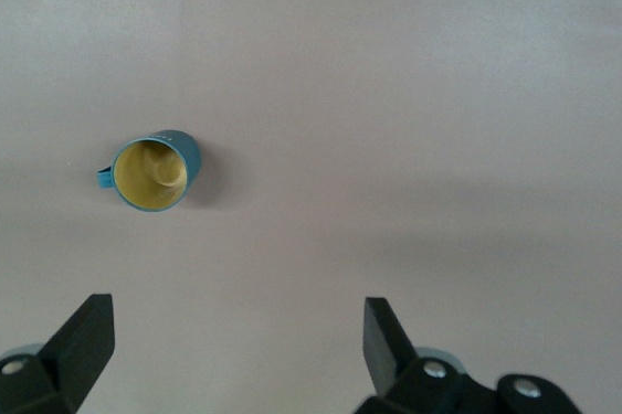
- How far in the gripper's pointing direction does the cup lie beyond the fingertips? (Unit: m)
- 0.380 metres.
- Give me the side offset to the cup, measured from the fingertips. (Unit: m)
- 0.134 metres left.
